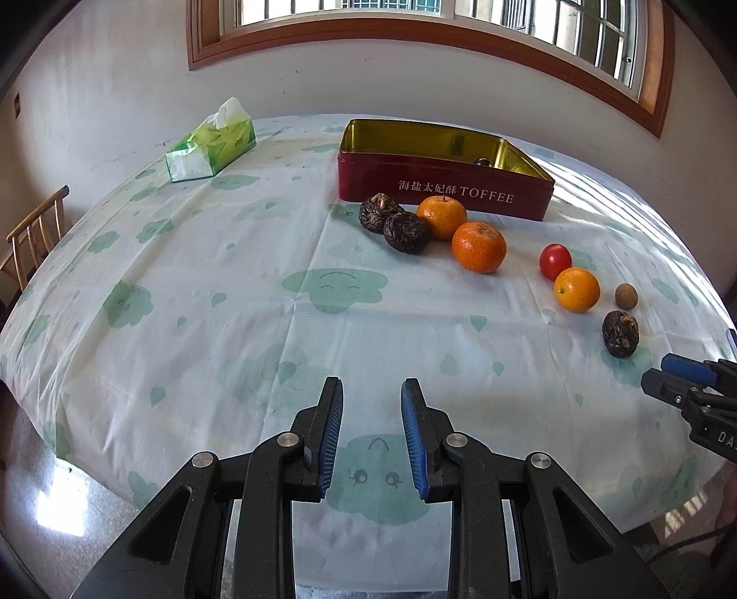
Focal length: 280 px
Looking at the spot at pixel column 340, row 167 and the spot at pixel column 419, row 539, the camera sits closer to the spot at pixel column 419, row 539.
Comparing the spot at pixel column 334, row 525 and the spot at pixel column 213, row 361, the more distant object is the spot at pixel column 213, row 361.
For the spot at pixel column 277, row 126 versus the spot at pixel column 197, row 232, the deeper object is the spot at pixel column 277, row 126.
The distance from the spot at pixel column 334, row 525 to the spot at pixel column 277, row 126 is 0.662m.
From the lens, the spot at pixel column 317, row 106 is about 0.634m away.
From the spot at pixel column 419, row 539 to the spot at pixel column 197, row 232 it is 0.297m.
